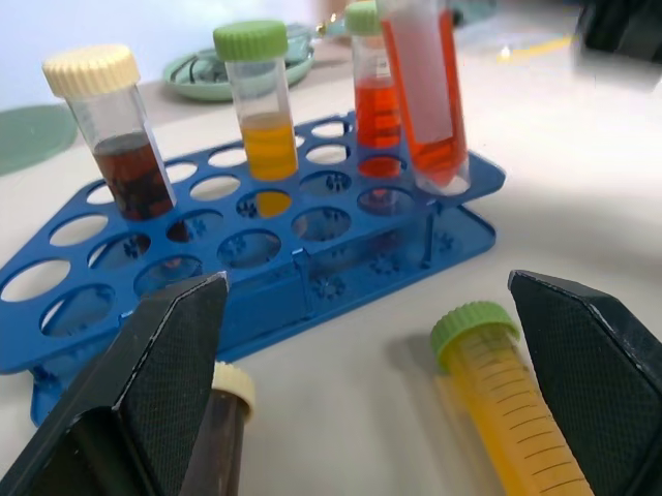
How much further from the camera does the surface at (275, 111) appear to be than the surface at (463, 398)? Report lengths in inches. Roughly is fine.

It's 2 inches deeper.

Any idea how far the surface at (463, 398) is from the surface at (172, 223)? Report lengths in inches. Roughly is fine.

Approximately 6 inches.

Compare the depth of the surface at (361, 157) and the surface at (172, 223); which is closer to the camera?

The surface at (172, 223) is in front.

